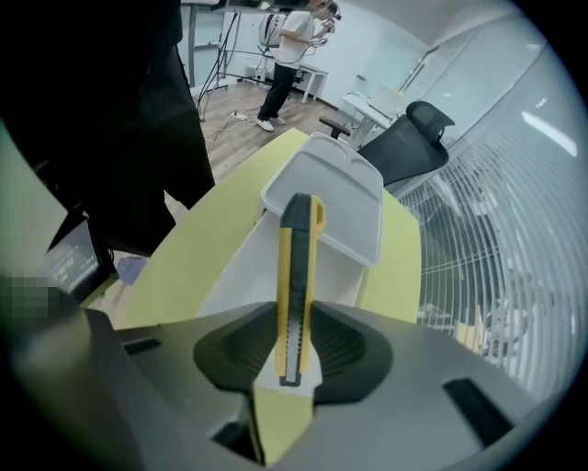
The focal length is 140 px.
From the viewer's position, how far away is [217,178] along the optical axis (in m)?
1.114

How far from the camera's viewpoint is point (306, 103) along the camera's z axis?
224.6 centimetres

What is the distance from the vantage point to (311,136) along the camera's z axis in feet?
0.873

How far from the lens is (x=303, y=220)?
0.108 m

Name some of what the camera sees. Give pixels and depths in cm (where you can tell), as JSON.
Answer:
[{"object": "grey box", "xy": [326, 207]}, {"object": "utility knife", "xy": [296, 294], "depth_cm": 10.2}]

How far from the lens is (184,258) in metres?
0.188

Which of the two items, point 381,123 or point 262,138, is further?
point 262,138

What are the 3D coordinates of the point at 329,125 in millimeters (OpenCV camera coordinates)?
(236, -708, 772)

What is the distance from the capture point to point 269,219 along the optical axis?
192 mm

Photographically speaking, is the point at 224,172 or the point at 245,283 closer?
the point at 245,283

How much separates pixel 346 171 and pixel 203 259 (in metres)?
0.302

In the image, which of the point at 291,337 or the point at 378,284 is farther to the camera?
the point at 378,284

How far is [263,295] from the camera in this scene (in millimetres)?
203

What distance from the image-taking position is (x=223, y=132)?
136.0cm

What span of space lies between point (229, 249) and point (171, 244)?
0.102 meters

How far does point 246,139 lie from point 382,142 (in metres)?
1.401

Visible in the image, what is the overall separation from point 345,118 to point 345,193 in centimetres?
318.1

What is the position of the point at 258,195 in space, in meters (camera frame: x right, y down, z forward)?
(-0.071, -0.075, 0.273)
